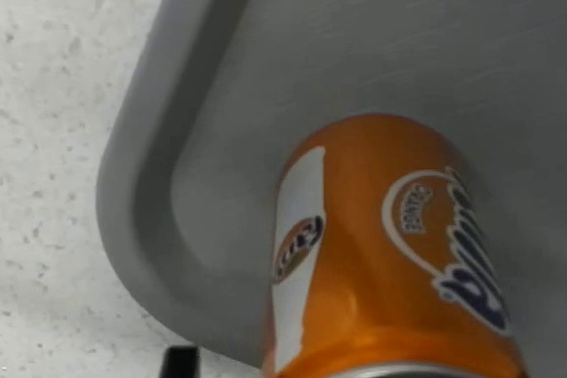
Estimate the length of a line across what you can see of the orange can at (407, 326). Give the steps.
Physical size ≈ 5.0 cm
Opposite edges: (269, 326), (510, 326)
Size in pixels = 510 - 269 = 241 px
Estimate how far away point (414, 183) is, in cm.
17.7
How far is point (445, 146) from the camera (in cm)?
20.4
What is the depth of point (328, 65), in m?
0.203
